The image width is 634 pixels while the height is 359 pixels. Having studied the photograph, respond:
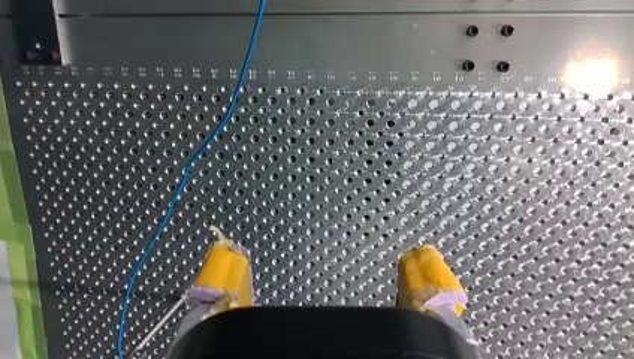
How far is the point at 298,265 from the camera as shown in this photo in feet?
1.66

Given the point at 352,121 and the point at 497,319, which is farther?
the point at 497,319

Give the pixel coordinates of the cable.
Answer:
(225,121)

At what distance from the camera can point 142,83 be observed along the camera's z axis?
1.558ft

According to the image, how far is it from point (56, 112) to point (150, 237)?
172 mm

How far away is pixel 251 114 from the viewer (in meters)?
0.46

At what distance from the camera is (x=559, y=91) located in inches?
16.00

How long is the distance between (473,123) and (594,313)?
235 millimetres

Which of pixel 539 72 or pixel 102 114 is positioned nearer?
pixel 539 72

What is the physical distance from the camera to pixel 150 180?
0.51 meters

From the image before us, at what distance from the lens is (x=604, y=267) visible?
44.5 centimetres

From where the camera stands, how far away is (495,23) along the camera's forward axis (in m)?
0.40

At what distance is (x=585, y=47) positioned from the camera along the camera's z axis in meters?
0.39

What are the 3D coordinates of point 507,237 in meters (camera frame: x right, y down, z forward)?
(0.190, 0.045, 0.454)

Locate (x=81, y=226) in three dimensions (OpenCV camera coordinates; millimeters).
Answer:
(-285, 41, 543)

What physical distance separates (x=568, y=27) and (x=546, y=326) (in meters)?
0.30

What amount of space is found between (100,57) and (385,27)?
29.6 centimetres
